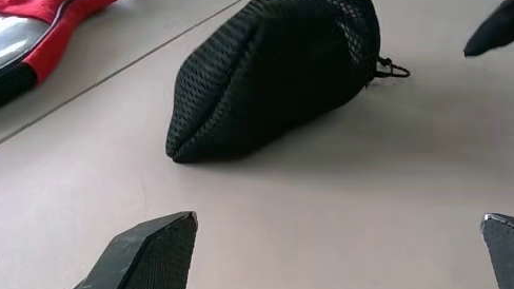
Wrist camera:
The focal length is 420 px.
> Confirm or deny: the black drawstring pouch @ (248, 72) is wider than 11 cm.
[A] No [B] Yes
[A] No
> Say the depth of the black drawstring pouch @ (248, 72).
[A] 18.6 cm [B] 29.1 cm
[A] 18.6 cm
